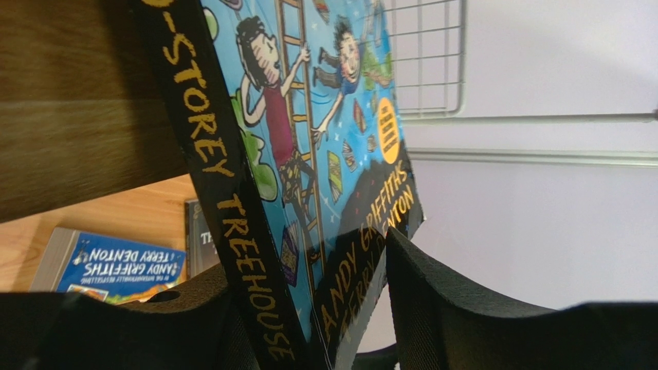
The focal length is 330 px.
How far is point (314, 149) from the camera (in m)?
0.091
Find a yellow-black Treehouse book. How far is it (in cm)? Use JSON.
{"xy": [273, 67], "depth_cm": 7.7}
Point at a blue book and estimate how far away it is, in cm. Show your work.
Pixel: (117, 270)
Edges: (42, 258), (180, 280)
Apparent size = √((180 - 42)² + (280 - 258)²) = 140 px
Real size ≈ 13.2 cm
Depth = focal length × real size / apparent size = 330 × 13.2 / 140 = 31.1 cm
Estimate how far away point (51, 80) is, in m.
0.070
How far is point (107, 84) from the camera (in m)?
0.080
